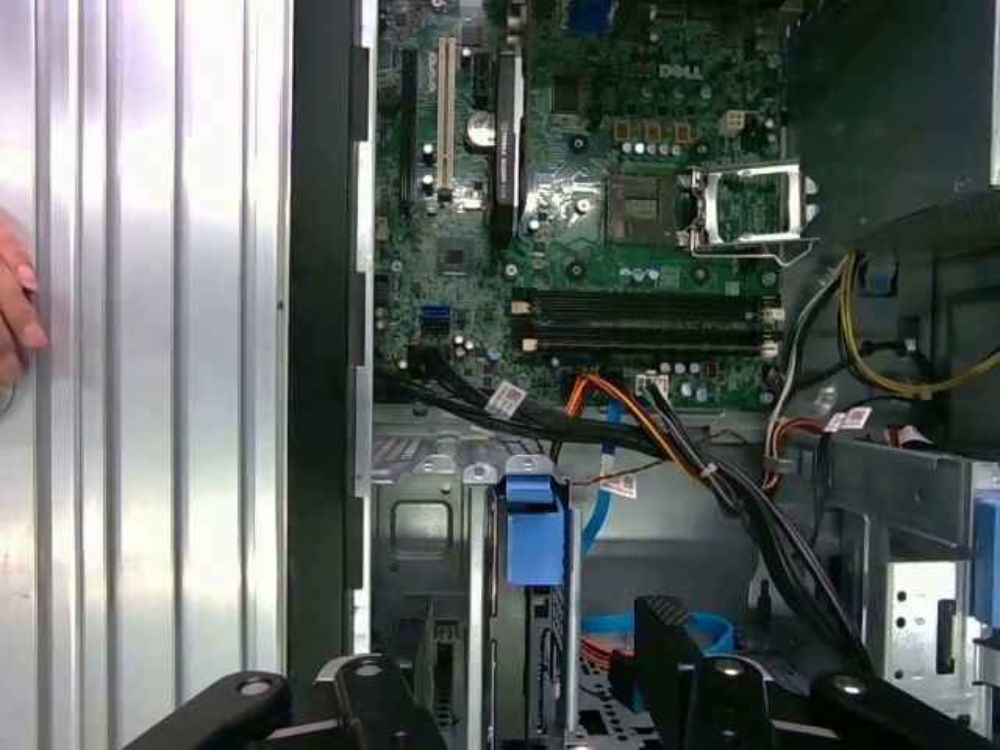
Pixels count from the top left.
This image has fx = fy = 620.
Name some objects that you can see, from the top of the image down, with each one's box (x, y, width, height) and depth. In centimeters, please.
1. green motherboard: [373, 0, 410, 411], 36.4 cm
2. yellow cable: [839, 253, 161, 144], 35.3 cm
3. blue plastic latch: [861, 261, 37, 36], 38.8 cm
4. black cable bundle: [378, 350, 494, 322], 27.9 cm
5. blue cable: [581, 400, 41, 155], 31.7 cm
6. blue plastic latch: [506, 475, 60, 111], 22.6 cm
7. blue plastic latch: [972, 495, 28, 133], 22.7 cm

